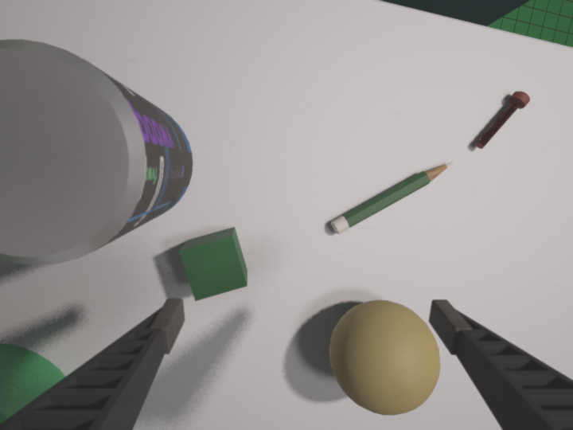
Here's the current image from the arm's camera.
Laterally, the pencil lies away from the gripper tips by 6.0 centimeters to the right.
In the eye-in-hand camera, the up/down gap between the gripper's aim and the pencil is 1.4 centimeters up.
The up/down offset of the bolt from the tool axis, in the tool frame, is 7.5 centimeters up.
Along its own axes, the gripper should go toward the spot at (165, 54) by 8.1 centimeters to the left and 10.4 centimeters up.
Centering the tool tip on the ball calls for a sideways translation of 4.6 centimeters to the right.
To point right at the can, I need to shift 7.5 centimeters to the left and 5.7 centimeters up.
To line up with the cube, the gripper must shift left.
